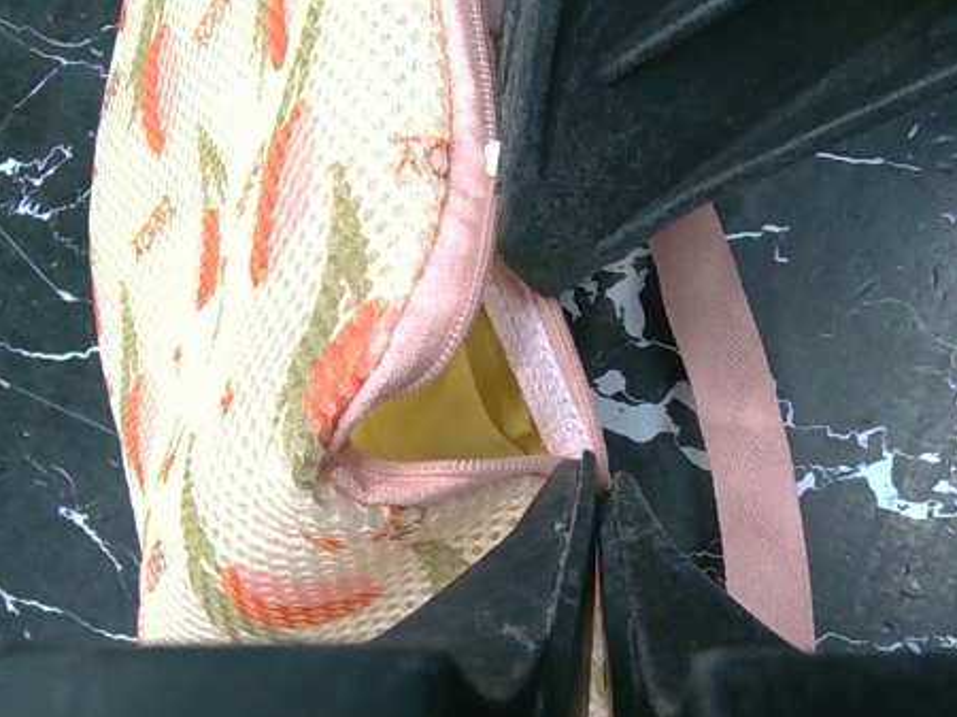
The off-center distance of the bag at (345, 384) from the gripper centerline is 35 millimeters left.
